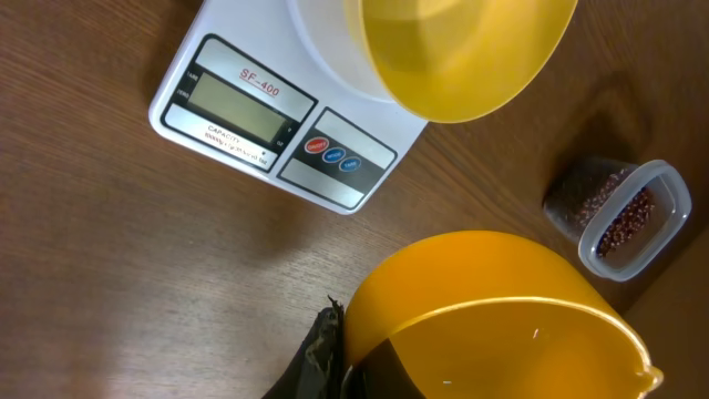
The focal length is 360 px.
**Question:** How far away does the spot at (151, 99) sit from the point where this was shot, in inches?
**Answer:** ~7.7 inches

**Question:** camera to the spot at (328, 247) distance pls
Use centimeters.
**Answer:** ~29.9 centimeters

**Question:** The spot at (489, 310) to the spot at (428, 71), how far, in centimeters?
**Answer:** ~15.1 centimeters

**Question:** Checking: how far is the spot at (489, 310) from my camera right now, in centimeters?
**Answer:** ~9.9 centimeters

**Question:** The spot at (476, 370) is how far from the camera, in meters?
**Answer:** ~0.107 meters

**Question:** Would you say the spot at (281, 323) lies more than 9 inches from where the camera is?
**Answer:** yes

